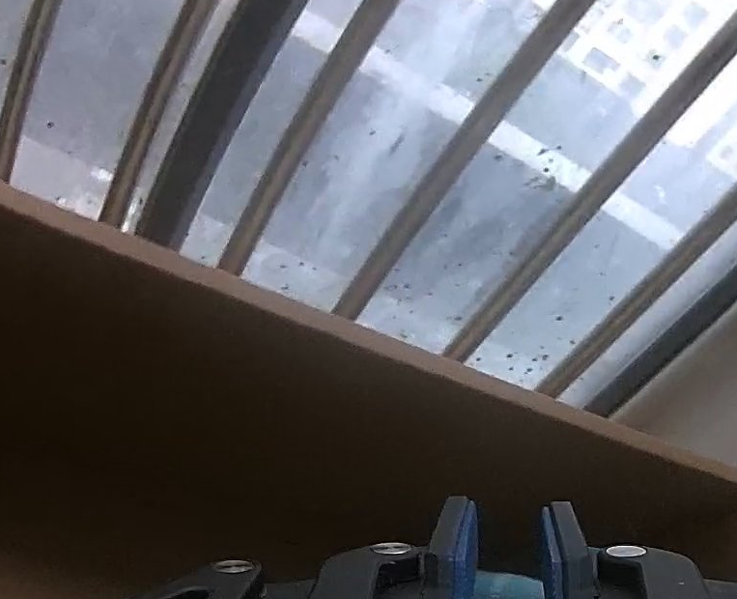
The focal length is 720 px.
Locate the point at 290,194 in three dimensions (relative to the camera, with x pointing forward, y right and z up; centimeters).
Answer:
(59.6, -6.6, 8.6)

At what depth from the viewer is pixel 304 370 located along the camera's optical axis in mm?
225

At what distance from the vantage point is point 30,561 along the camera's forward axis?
0.223 meters

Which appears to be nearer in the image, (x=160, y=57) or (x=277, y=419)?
(x=277, y=419)

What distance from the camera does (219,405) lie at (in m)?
0.236

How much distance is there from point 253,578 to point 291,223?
0.531 meters

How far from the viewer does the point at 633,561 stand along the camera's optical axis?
0.093 meters

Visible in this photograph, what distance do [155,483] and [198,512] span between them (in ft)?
0.065

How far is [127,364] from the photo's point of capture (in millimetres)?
221

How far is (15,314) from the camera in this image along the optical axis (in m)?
0.205

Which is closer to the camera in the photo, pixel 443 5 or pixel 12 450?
pixel 12 450

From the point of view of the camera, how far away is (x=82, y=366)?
0.222 metres

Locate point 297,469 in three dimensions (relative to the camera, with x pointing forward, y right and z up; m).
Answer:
(0.262, -0.027, -0.061)

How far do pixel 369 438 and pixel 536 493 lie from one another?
0.078 metres

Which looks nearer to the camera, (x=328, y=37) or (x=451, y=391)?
(x=451, y=391)

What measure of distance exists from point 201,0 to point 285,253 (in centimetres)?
23.2

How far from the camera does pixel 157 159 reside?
0.591 meters

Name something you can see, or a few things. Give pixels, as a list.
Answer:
- box [308, 321]
